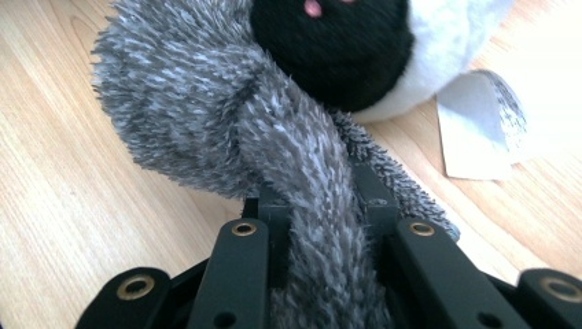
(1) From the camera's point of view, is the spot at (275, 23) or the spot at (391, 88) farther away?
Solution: The spot at (391, 88)
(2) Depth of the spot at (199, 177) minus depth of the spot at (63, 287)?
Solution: -5.5 cm
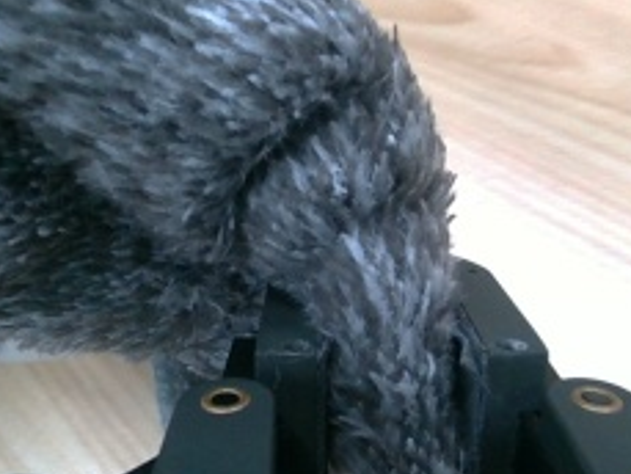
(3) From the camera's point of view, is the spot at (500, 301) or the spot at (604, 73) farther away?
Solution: The spot at (604, 73)
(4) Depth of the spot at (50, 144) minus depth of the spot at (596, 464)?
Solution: 2.6 cm
